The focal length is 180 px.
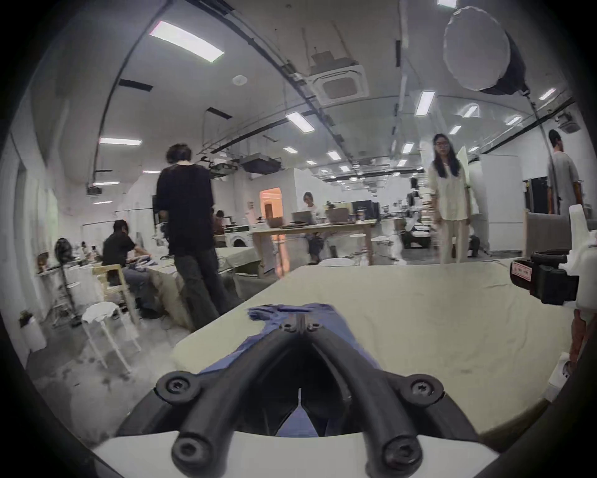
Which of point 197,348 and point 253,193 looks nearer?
point 197,348

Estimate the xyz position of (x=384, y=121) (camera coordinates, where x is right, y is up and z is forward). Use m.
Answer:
(3.428, 4.721, 5.525)

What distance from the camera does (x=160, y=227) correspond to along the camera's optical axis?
3.98 m

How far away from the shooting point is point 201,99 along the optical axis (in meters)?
3.85

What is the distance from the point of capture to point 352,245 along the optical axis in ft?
11.22

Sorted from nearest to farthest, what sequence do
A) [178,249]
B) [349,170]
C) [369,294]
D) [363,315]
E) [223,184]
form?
[363,315] < [369,294] < [178,249] < [223,184] < [349,170]

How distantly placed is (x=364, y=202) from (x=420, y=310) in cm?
763.8

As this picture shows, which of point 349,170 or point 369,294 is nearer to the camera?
point 369,294

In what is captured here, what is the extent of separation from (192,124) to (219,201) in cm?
341.2

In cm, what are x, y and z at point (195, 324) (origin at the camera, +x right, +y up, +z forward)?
(-86.6, -71.4, 121.1)

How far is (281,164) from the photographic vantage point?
7.50 meters

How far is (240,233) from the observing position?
2.70m

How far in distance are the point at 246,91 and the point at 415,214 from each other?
566.4 cm

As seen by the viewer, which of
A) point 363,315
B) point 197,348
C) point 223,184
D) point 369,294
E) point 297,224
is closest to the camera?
point 197,348

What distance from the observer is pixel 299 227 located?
2307 millimetres

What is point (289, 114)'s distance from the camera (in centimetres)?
356.3

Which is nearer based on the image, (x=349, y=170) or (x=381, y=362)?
(x=381, y=362)

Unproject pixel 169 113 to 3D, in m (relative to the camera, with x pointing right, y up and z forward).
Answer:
(-4.345, 4.234, 3.883)

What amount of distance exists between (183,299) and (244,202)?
270.33 inches

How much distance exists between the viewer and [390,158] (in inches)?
288.58

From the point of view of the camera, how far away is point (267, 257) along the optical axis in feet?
9.45

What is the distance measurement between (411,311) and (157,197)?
5.093 ft

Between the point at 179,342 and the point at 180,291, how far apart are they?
839 millimetres
